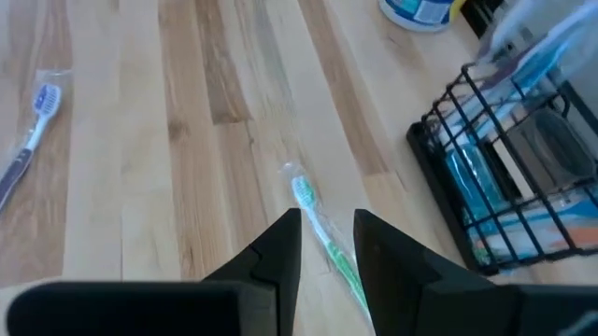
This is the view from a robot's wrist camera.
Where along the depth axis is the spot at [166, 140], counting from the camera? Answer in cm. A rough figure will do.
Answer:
About 29 cm.
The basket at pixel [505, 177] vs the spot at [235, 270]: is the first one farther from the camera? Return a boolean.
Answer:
True
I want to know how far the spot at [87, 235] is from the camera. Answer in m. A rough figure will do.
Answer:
About 0.25 m.
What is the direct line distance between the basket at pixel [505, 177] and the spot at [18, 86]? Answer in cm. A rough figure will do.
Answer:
About 48 cm.
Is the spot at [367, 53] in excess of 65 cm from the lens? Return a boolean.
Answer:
False
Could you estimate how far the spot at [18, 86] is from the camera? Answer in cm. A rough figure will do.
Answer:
About 30 cm.
